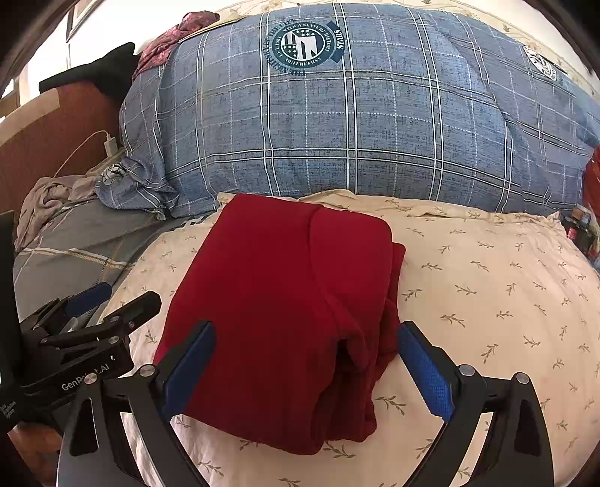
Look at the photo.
**Question:** Tell me the distance between the camera and the garment at <284, 300>. Use centimetres. Number only.
**Answer:** 16.1

**Question:** Checking: how far is the point at <157, 190> from my camera right now (centimetres)? Number only.
**Answer:** 42.7

**Question:** Give the depth of the point at <115, 344> relative to the camera. Use centimetres. Number only.
**Answer:** 8.1

**Question:** how far away is the point at <165, 413> from the camera in this shot
Use centimetres. Number only.
**Answer:** 4.8

